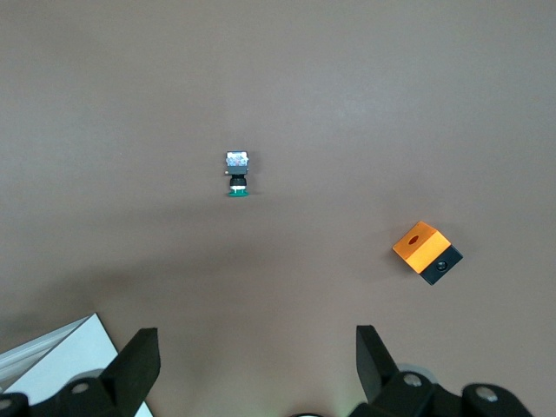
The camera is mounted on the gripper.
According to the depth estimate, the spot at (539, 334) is 650 mm from the camera.
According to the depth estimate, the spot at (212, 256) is 641 mm from the camera.
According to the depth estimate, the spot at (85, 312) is 672 mm from the camera.
